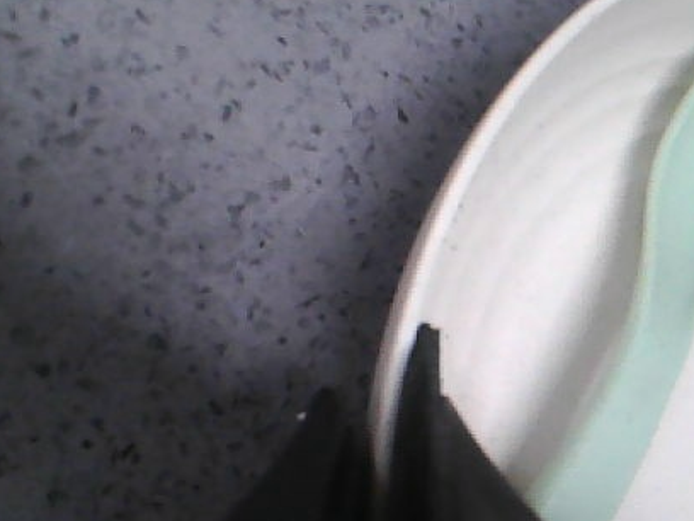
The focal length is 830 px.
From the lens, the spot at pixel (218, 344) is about 5.4 inches away.
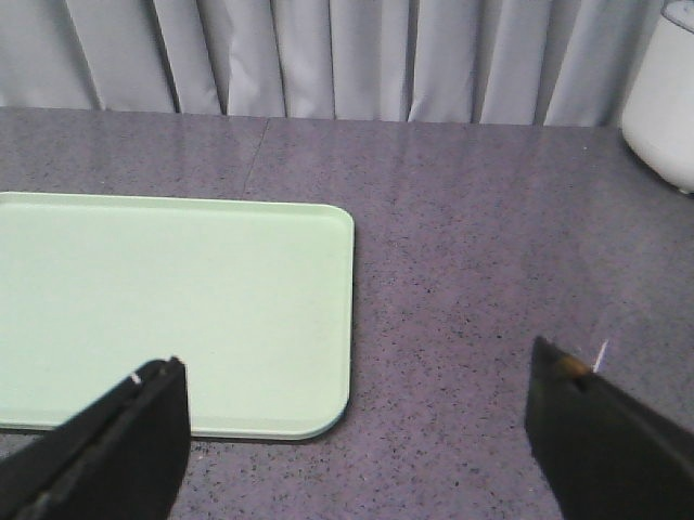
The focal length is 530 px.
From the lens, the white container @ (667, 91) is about 22.1 inches away.
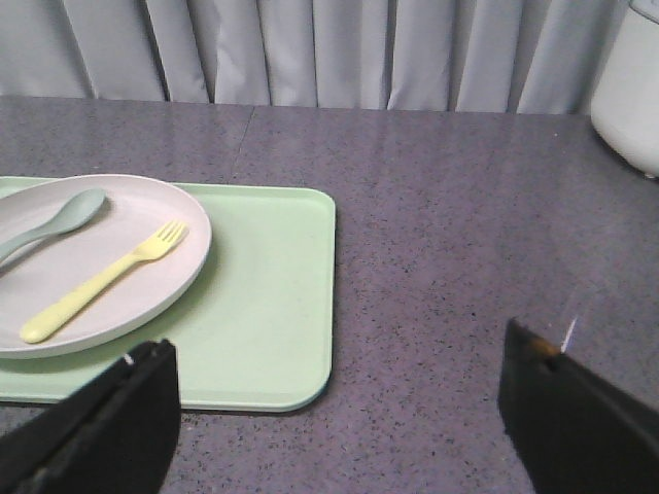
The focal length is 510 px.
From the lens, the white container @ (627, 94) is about 22.5 inches away.
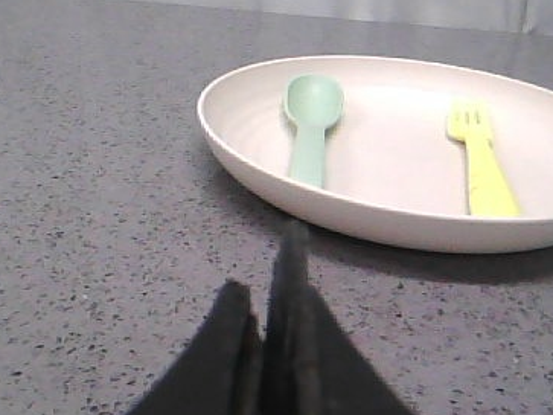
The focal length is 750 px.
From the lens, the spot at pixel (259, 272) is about 11.8 inches away.
